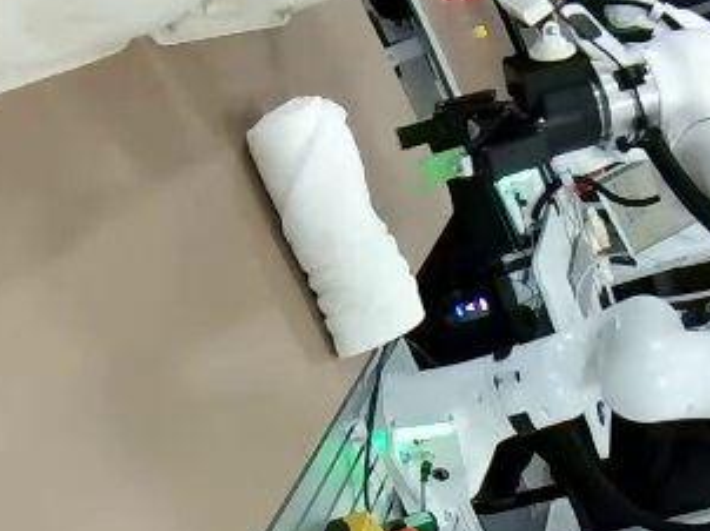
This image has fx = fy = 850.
Query: the white towel, width
Measure in mm. Number only.
Result: 73
Query: What's the z-distance of the white towel from the camera in mm? Number only.
Result: 664
Query: How long would the white towel be if I held it up to a ruler in mm? Number only.
Result: 205
